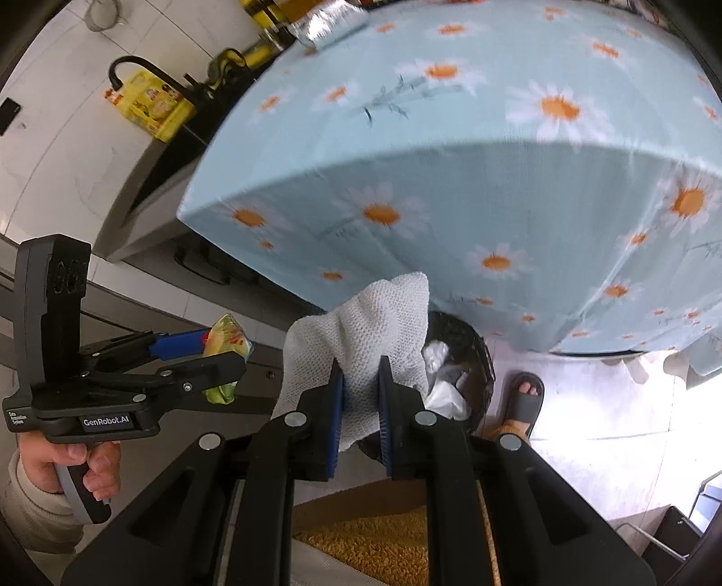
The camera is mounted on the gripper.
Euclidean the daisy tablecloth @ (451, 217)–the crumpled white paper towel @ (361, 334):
0.092 m.
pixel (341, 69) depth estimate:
0.176 m.
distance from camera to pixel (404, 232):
0.187 m.
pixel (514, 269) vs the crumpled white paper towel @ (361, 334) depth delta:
0.076 m.
